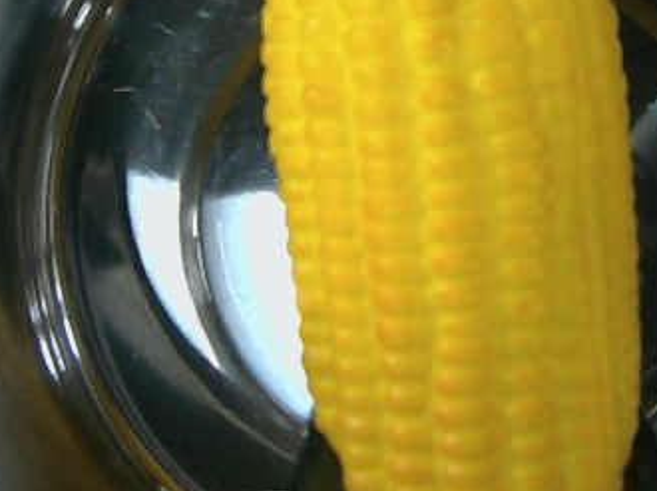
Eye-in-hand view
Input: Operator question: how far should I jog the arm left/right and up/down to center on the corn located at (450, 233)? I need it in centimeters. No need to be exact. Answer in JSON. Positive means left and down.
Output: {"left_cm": 1, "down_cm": -5}
